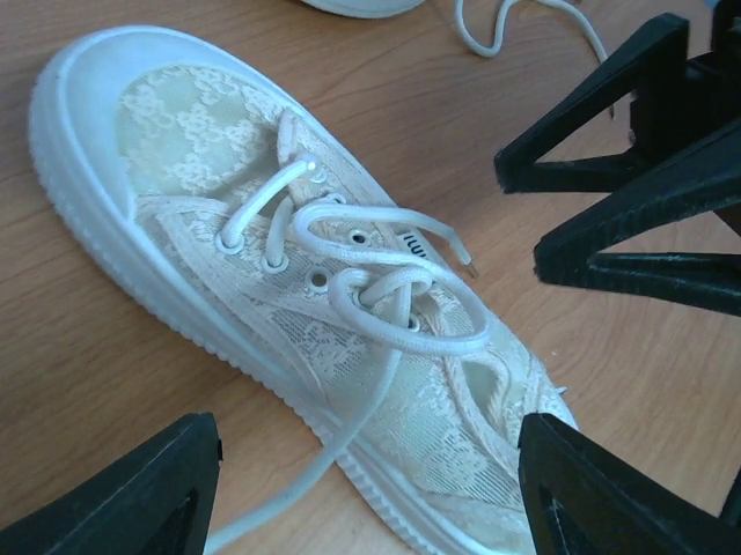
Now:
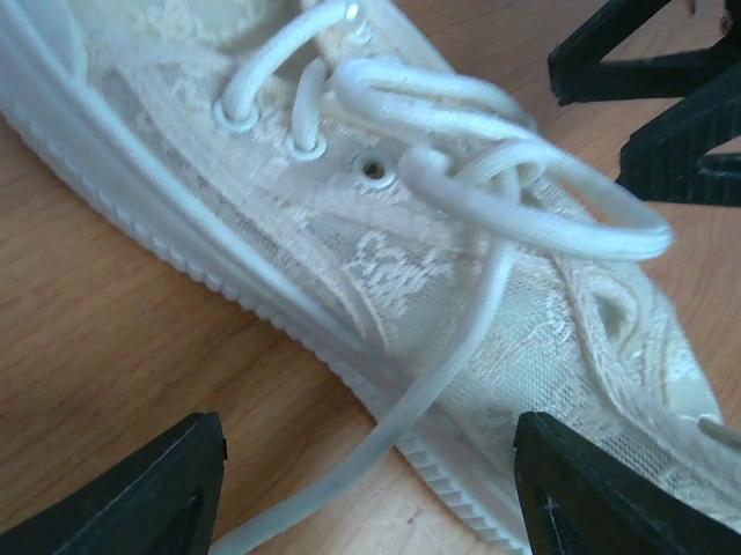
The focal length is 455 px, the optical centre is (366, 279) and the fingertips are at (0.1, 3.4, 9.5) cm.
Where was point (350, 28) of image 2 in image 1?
[311, 175]
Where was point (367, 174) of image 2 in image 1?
[314, 282]
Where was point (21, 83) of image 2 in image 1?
[91, 219]
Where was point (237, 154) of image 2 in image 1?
[229, 270]
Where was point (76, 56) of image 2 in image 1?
[130, 207]
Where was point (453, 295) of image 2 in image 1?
[365, 365]
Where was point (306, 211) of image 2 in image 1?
[272, 308]
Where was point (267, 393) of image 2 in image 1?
[248, 429]
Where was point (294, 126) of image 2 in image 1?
[267, 250]
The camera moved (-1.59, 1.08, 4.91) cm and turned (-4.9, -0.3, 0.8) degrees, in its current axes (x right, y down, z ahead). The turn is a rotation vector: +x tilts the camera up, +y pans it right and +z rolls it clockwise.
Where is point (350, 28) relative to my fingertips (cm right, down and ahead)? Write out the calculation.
Same point in image 1: (311, 175)
Lens distortion: small
Without the rotation = (311, 175) rotated by (4.9, 0.3, -0.8) degrees = (310, 134)
Shift in y = 134 - 28 = 106 px
Pixels from centre = 134 - 279 = -145 px
Depth = (focal length · move down - pixels from centre · move ahead) / shift = (455 · 1.08 - (-145) · 4.91) / 106 = (491.4 - (-711.95)) / 106 = 1203.35 / 106 = 11.4 cm
Right of the camera = (x - centre x) · depth / focal length = (350 - 366) · 11.4 / 455 = -0.4 cm
Down from the camera = (y - centre y) · depth / focal length = (28 - 279) · 11.4 / 455 = -6.3 cm
From the fingertips = (right, down, depth) - fingertips = (-0.4, -6.3, 11.4) - (0.1, 3.4, 9.5) = (-0.5, -9.7, 1.9) cm
Between the fingers? no
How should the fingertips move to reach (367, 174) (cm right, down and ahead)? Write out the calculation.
Same point in image 1: (314, 282)
Lens distortion: small
Without the rotation = (314, 282) rotated by (4.9, 0.3, -0.8) degrees = (316, 244)
Shift in y = 244 - 174 = 70 px
Pixels from centre = 244 - 279 = -35 px
Depth = (focal length · move down - pixels from centre · move ahead) / shift = (455 · 1.08 - (-35) · 4.91) / 70 = (491.4 - (-171.85)) / 70 = 663.25 / 70 = 9.5 cm
Right of the camera = (x - centre x) · depth / focal length = (367 - 366) · 9.5 / 455 = 0.0 cm
Down from the camera = (y - centre y) · depth / focal length = (174 - 279) · 9.5 / 455 = -2.2 cm
From the fingertips = (right, down, depth) - fingertips = (0.0, -2.2, 9.5) - (0.1, 3.4, 9.5) = (-0.1, -5.6, 0.0) cm
Between the fingers? no
